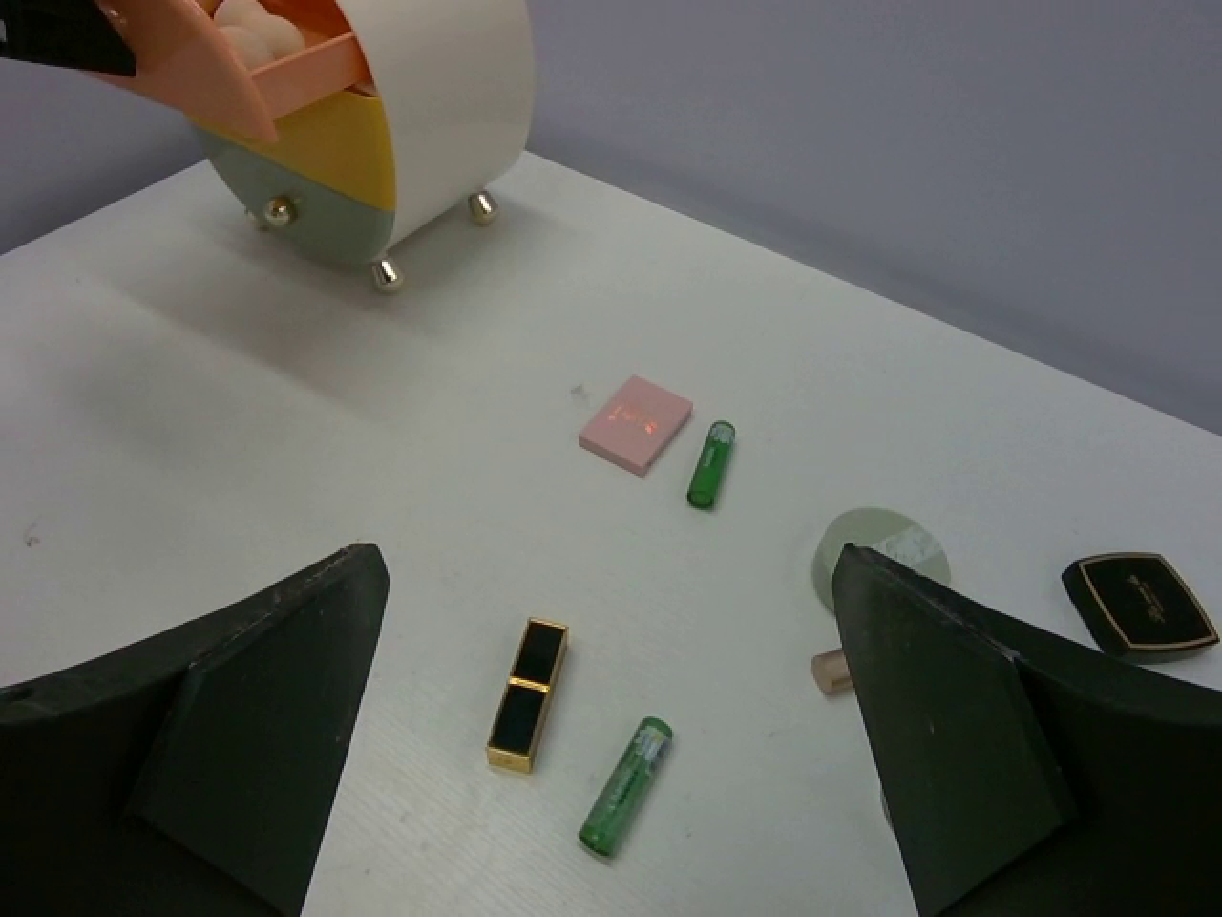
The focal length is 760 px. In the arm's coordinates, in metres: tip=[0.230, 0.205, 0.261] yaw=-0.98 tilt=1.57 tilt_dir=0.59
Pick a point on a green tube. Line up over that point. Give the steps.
Green tube: pixel (613, 812)
Spot straight below the gripper: (575, 872)
Gap right in the picture ≈ 0.018 m
Gap up in the picture ≈ 0.023 m
Picture right, in the arm's axes = (cos(yaw), sin(yaw)) = (cos(-0.98), sin(-0.98)) = (0.557, -0.830)
Picture up, in the arm's axes = (-sin(yaw), cos(yaw)) = (0.830, 0.557)
Move = gap right · picture right + gap up · picture up = 0.018 · (0.557, -0.830) + 0.023 · (0.830, 0.557) = (0.029, -0.002) m
New position = tip + move = (0.230, 0.205) + (0.029, -0.002) = (0.259, 0.203) m
Length of the move = √(0.029² + (-0.002)²) = 0.029 m
Lined up to begin with (within 0.02 m)? 0.029 ≥ 0.02, so no
